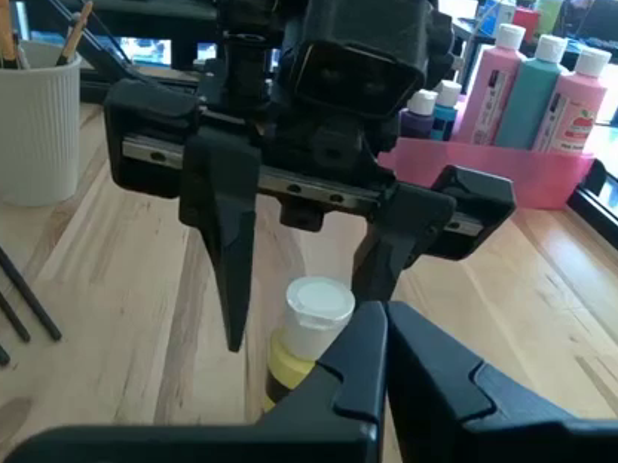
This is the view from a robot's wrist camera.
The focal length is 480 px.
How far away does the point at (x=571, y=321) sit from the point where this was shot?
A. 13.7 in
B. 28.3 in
A
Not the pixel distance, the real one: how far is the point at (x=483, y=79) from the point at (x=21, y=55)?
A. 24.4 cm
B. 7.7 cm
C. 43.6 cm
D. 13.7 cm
C
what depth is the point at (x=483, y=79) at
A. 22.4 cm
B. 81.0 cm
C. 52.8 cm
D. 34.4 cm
C
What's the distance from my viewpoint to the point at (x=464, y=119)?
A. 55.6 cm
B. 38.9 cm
A
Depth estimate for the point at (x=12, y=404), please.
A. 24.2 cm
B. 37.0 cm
A
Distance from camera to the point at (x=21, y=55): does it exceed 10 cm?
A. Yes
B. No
A
